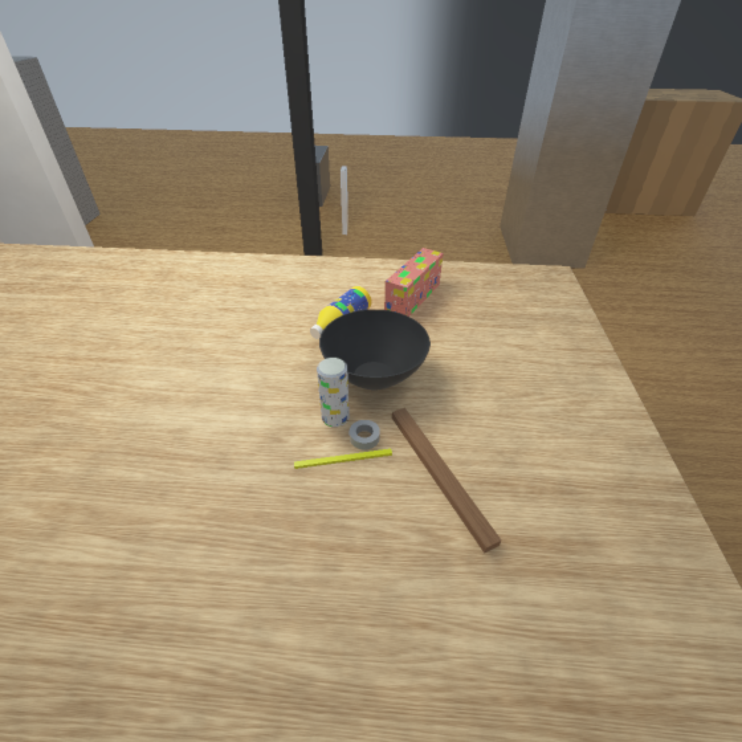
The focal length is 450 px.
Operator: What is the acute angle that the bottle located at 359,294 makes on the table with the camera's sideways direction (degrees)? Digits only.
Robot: 56
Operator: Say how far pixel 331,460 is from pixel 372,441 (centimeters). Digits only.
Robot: 8.0
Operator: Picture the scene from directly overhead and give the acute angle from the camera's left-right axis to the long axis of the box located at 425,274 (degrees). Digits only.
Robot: 59
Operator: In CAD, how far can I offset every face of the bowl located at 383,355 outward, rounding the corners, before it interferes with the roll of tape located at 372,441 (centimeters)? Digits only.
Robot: 6.3
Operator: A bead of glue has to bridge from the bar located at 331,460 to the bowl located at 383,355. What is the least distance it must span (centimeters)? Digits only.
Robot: 12.0
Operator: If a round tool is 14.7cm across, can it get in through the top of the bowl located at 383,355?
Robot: Yes.
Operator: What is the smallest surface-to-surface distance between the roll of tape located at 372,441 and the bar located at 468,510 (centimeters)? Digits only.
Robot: 4.0
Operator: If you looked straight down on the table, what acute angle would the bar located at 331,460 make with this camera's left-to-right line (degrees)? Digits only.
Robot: 10
